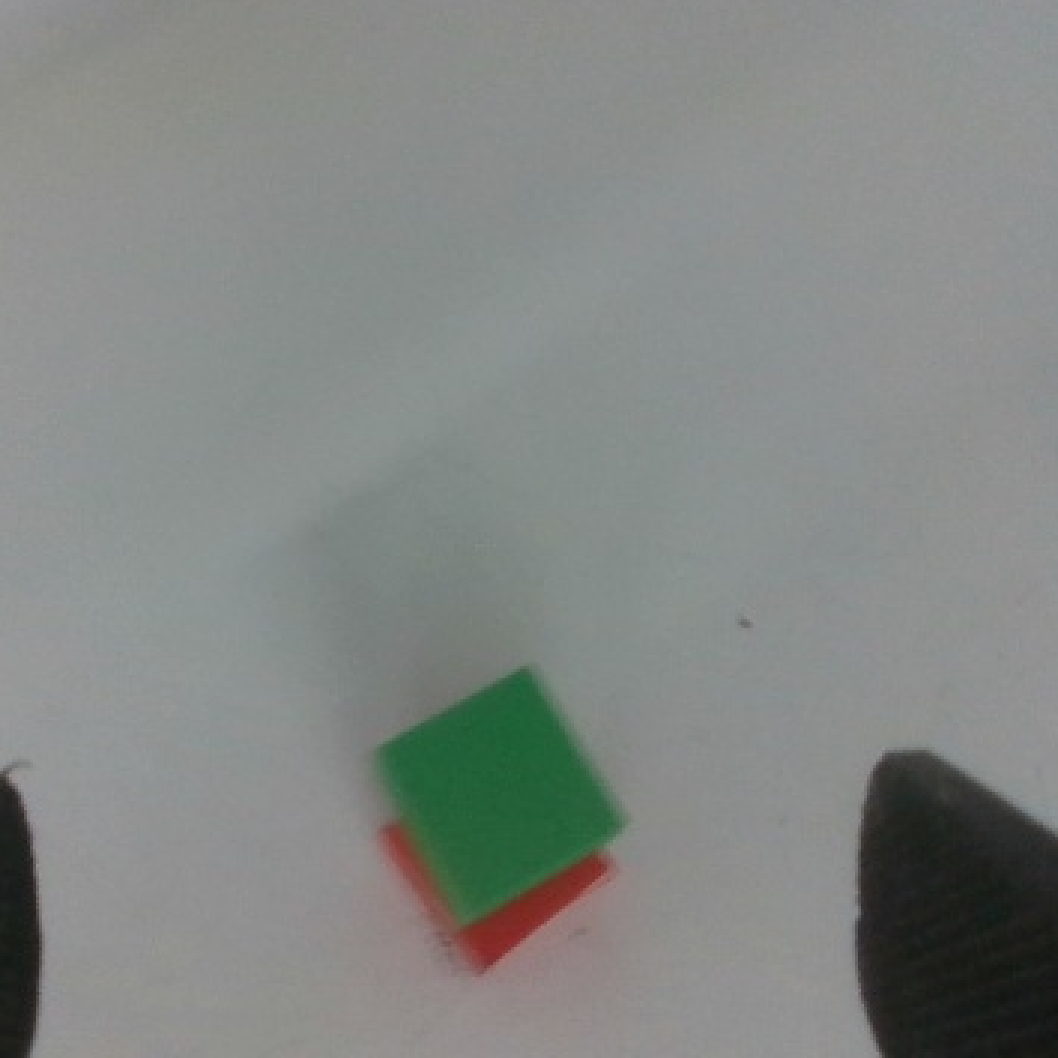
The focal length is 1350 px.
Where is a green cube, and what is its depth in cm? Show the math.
Location: (497, 790)
Edge pixels: (452, 710), (544, 878)
Span in the image = √((544 − 452)² + (878 − 710)²) = 192 px
Actual span ≈ 5.0 cm
Depth = focal length × actual span / span in the image = 1350 × 5.0 / 192 = 35.2 cm
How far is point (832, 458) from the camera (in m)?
0.501
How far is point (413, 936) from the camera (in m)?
0.445
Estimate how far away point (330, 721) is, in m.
0.472
